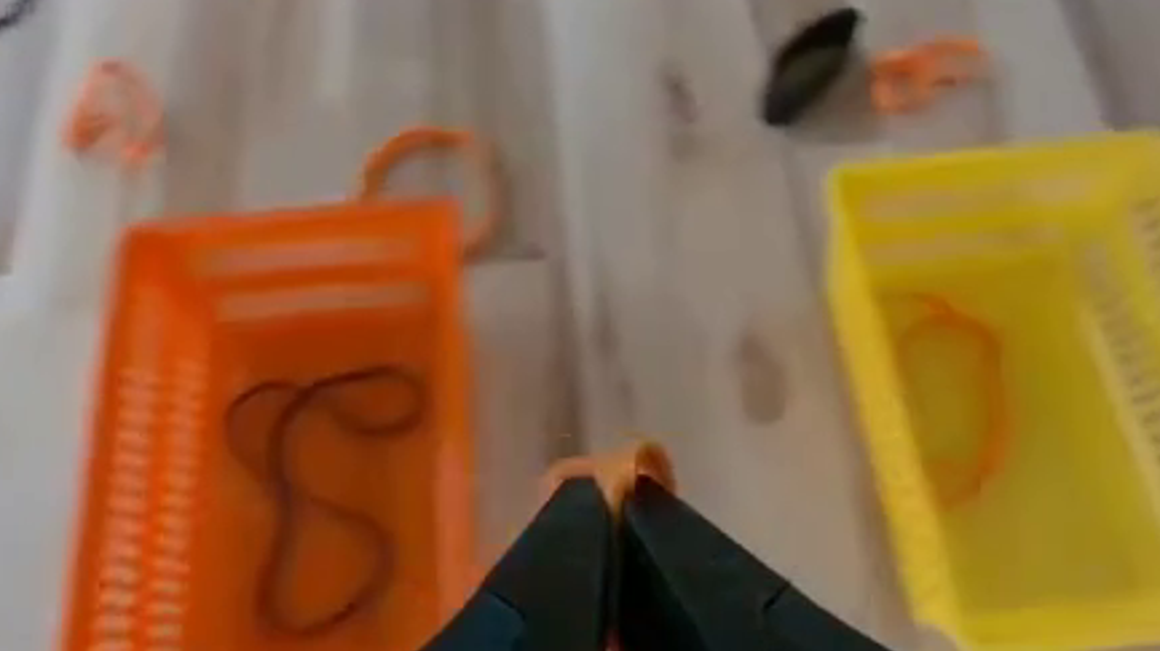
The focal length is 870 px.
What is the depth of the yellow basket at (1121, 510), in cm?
25.7
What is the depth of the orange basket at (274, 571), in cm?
26.0
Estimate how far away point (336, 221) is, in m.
0.280
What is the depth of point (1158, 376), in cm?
27.9
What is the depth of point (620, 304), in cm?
32.4
